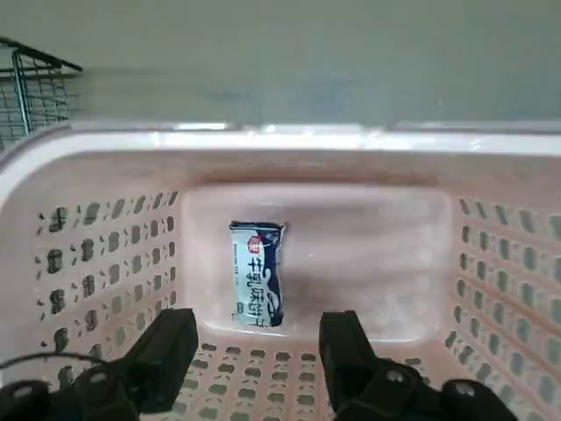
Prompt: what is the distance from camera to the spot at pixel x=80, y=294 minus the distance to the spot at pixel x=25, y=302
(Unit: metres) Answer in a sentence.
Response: The front-to-back separation from the spot at pixel x=25, y=302 back to the spot at pixel x=80, y=294 is 0.034 meters.

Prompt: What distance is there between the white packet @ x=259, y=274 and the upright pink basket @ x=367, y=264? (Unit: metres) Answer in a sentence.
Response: Between the white packet @ x=259, y=274 and the upright pink basket @ x=367, y=264, the distance is 0.095 meters.

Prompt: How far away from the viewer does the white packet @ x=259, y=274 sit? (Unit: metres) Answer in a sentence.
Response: The white packet @ x=259, y=274 appears at a camera distance of 0.283 meters.

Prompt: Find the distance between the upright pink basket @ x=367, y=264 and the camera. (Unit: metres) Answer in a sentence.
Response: The upright pink basket @ x=367, y=264 has a depth from the camera of 0.296 meters.

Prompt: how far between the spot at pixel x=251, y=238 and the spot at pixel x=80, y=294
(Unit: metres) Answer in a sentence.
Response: The spot at pixel x=251, y=238 and the spot at pixel x=80, y=294 are 0.130 meters apart.

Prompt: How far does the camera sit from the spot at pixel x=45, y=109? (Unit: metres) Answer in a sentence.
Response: The spot at pixel x=45, y=109 appears at a camera distance of 0.312 meters.

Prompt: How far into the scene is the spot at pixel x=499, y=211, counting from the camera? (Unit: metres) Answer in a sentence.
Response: Measured from the camera, the spot at pixel x=499, y=211 is 0.217 meters away.

